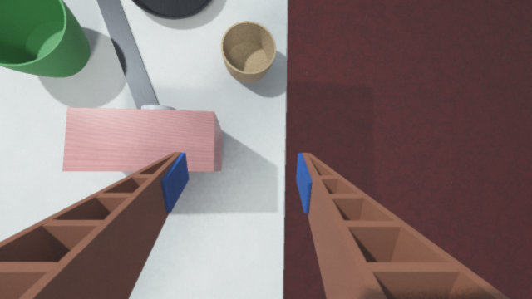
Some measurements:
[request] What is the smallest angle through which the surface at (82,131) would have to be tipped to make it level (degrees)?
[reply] ~0 deg
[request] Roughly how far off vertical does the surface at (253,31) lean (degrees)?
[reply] ~4 deg
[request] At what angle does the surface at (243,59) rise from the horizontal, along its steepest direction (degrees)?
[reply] ~0 deg
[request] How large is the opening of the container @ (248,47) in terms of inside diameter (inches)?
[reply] ~3 inches
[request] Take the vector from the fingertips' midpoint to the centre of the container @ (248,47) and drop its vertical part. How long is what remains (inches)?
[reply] ~6 inches
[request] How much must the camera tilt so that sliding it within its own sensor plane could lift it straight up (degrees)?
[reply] ~82 deg
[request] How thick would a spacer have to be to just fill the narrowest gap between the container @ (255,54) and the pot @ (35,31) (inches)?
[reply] ~7 inches
